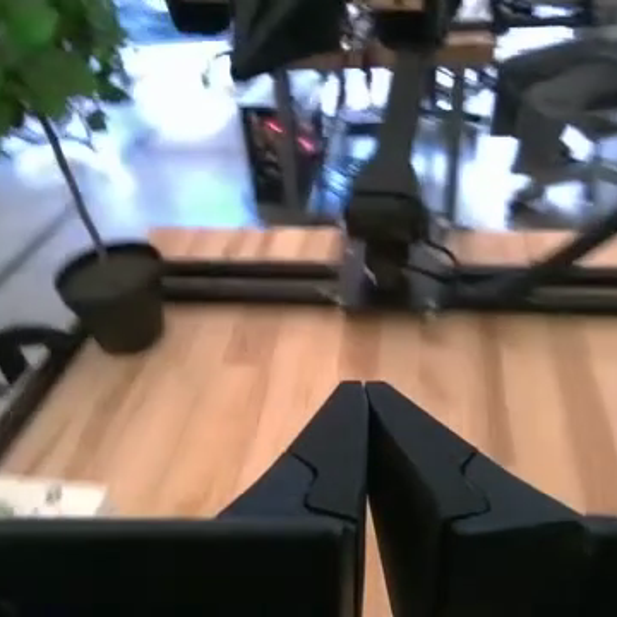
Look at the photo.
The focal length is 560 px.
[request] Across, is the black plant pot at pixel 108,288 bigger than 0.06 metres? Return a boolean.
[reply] true
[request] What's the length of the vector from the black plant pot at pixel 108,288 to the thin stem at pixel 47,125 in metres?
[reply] Looks like 0.205 metres.
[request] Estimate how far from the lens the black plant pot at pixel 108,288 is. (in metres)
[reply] It's about 0.624 metres away.
